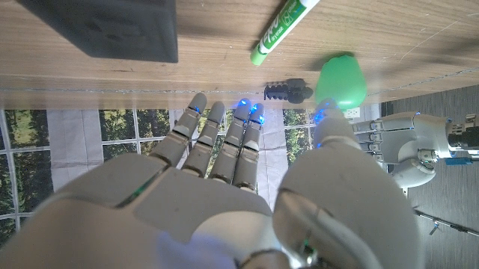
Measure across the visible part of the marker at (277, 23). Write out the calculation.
Actual span ≈ 1.7 cm
Edges: (273, 19), (287, 33)
Apparent span = √((287 − 273)² + (33 − 19)²) = 20 px
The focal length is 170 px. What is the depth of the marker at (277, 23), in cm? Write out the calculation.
Distance = focal length × actual span / apparent span = 170 × 1.7 / 20 = 14.4 cm
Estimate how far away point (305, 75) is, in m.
0.321
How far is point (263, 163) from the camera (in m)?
0.712
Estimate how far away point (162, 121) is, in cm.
62.3
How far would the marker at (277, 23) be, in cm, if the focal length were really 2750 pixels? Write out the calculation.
Distance = focal length × actual span / apparent span = 2750 × 1.7 / 20 = 233.8 cm
